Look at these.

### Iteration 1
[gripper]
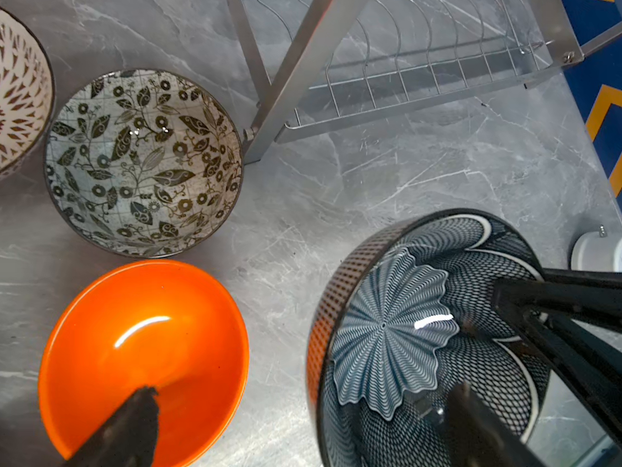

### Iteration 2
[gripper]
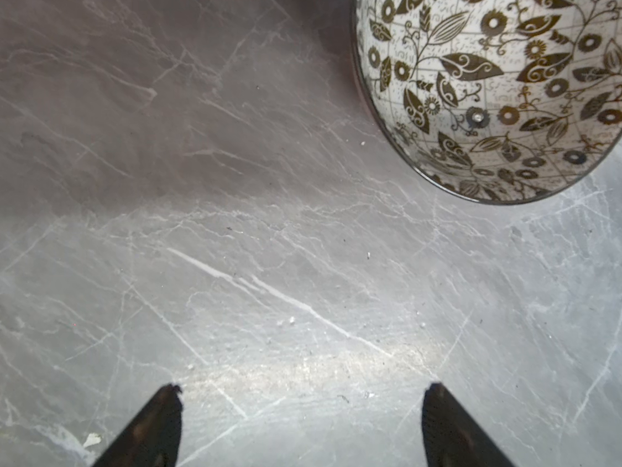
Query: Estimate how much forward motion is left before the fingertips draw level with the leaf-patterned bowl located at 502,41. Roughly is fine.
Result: 5 inches ahead.
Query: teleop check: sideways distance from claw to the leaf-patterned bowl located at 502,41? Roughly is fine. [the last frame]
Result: Estimate: 4 inches to the right.
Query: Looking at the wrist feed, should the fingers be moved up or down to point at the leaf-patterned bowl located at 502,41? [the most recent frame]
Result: Head up to aim at the leaf-patterned bowl located at 502,41.
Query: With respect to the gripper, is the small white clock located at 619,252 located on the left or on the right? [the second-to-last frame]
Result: It's right for the small white clock located at 619,252.
